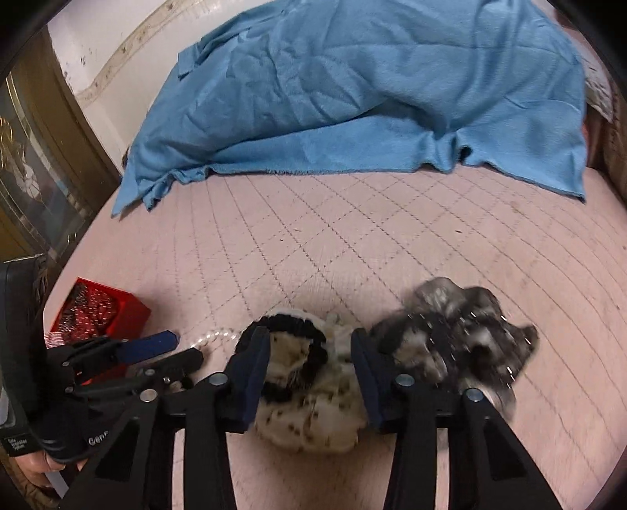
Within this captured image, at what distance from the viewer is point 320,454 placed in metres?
0.117

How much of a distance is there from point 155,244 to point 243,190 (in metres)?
0.160

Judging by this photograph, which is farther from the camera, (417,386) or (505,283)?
(505,283)

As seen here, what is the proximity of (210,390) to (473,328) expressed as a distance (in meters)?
0.117

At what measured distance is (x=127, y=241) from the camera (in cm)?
35.5

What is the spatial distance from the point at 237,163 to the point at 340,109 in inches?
7.85

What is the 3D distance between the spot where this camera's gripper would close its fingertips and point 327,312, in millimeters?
49

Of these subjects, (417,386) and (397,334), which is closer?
(417,386)

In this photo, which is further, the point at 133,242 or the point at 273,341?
the point at 133,242

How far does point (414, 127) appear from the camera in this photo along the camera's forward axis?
26.9 centimetres

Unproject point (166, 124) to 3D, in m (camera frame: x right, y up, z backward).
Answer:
(-0.291, 0.300, -0.359)

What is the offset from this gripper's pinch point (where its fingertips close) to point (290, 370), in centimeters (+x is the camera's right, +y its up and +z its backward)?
(-1.2, -2.0, -0.1)

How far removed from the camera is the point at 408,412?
6.1cm

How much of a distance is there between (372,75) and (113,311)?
445mm

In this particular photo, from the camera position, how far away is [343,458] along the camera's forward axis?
0.368 ft

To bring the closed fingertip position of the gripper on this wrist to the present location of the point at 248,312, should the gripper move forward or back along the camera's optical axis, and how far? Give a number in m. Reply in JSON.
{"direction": "forward", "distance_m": 0.066}

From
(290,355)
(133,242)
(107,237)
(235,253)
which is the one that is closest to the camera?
(290,355)

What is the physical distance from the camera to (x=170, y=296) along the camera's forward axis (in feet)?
0.761

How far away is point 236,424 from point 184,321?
0.563 feet

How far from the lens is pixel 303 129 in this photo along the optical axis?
1.039 ft

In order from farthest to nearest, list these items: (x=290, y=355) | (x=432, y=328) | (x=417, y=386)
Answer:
(x=290, y=355) > (x=432, y=328) > (x=417, y=386)

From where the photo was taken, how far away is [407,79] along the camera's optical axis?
21.0 centimetres

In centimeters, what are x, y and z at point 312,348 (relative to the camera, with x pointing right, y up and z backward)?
(0.2, -4.2, -12.5)

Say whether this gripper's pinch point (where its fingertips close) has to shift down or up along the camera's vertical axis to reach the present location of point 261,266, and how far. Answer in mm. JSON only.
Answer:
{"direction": "up", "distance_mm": 41}

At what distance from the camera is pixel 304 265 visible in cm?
20.8

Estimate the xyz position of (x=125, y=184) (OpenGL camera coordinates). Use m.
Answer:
(-0.470, 0.221, -0.455)

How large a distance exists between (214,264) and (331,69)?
11.35 inches
